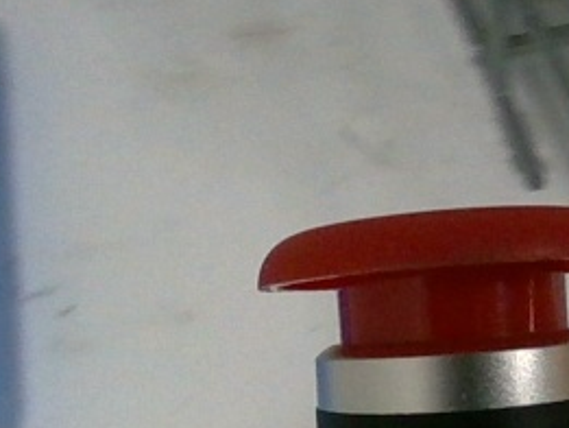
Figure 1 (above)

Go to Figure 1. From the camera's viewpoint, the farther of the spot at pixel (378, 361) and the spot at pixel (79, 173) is the spot at pixel (79, 173).
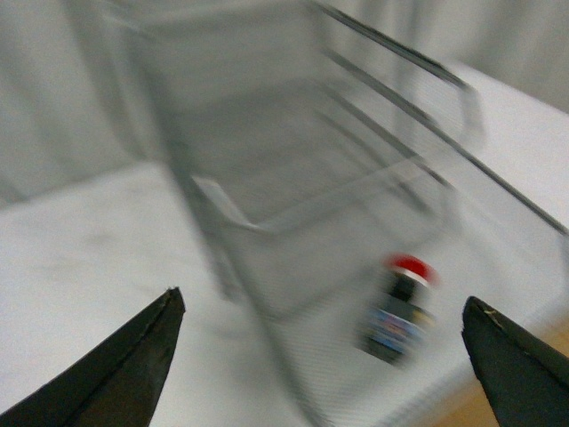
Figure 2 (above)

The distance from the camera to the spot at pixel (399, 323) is 10.1 in.
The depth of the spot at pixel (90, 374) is 2.6 in.
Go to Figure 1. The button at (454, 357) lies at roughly 2.9 in from the camera.
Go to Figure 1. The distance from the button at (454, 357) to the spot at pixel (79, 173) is 16.9 in.
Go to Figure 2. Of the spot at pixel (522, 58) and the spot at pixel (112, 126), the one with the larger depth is the spot at pixel (522, 58).
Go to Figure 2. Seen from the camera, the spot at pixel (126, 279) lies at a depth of 15.5 in.
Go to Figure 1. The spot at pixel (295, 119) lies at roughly 19.1 in from the camera.
